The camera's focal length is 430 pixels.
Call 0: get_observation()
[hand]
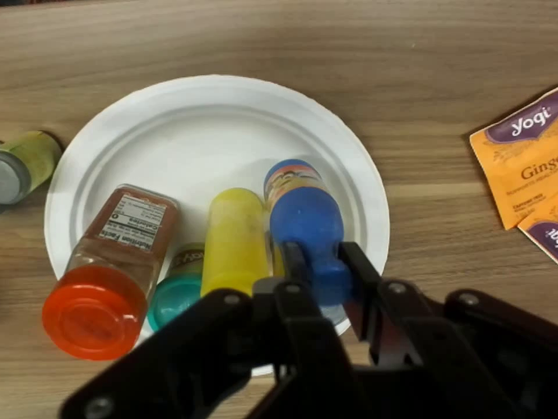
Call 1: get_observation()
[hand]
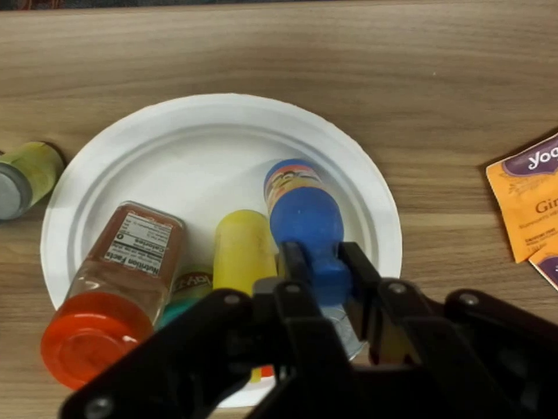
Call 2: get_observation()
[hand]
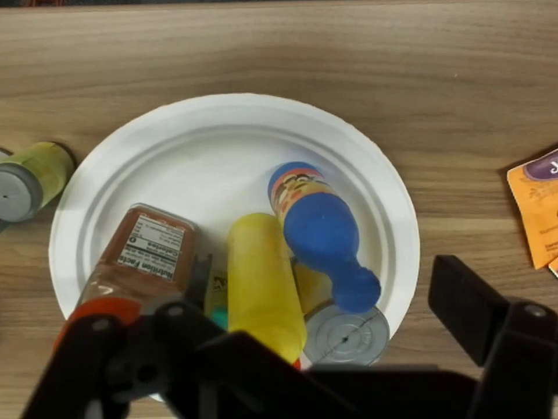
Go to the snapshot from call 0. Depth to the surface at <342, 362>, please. 0.090m
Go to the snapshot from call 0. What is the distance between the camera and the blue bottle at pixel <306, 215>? 0.177m
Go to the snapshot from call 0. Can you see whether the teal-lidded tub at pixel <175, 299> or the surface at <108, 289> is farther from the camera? the teal-lidded tub at pixel <175, 299>
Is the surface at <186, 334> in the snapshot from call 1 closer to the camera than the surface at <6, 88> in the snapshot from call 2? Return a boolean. true
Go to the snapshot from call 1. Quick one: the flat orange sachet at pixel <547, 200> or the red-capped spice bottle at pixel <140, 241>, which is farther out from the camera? the flat orange sachet
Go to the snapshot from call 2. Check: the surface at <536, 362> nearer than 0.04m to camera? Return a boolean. false
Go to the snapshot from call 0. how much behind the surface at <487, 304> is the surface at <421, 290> 0.197m
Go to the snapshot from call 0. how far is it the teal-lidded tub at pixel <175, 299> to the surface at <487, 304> 0.169m
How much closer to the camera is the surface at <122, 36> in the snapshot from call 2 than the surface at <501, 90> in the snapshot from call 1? 0.036m
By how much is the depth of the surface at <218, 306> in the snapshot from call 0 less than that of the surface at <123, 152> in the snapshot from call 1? 0.108m
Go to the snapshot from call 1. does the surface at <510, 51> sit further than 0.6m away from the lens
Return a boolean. false
